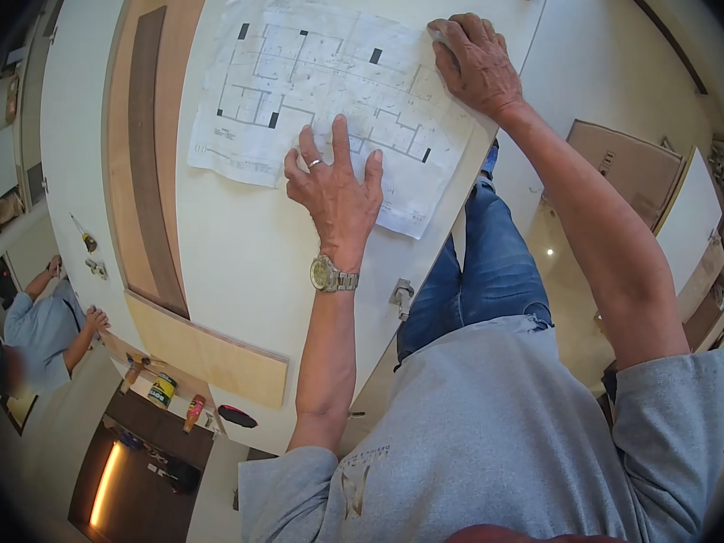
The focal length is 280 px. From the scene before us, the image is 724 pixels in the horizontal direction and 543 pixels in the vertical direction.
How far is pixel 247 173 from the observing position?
39.1 cm

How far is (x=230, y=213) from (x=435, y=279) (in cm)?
48.6

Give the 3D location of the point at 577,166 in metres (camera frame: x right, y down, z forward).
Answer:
(0.217, -0.107, 0.202)

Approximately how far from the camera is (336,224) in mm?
341

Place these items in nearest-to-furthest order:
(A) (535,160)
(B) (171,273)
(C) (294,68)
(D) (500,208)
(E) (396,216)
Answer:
(A) (535,160), (C) (294,68), (E) (396,216), (B) (171,273), (D) (500,208)

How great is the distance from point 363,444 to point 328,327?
0.16m

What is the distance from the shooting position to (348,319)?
365mm

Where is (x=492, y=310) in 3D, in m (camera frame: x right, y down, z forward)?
(0.257, 0.078, 0.502)

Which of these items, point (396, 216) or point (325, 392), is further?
point (396, 216)

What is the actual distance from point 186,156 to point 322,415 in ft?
1.56

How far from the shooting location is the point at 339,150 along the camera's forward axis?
1.077ft

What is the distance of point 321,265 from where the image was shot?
1.143 feet

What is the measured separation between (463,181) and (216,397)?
42.74 inches

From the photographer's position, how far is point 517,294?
1.671ft

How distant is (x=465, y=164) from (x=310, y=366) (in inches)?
14.23

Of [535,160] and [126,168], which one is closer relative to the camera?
[535,160]

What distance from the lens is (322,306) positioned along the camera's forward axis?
0.36 metres

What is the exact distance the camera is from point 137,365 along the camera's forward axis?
0.88 metres

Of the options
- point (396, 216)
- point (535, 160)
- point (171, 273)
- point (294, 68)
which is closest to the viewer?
point (535, 160)

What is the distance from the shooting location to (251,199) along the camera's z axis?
447 millimetres

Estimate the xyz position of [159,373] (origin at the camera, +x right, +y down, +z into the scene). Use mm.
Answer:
(-924, 461, 949)

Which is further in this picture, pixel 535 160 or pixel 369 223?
pixel 369 223

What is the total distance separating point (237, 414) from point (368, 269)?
0.93 m
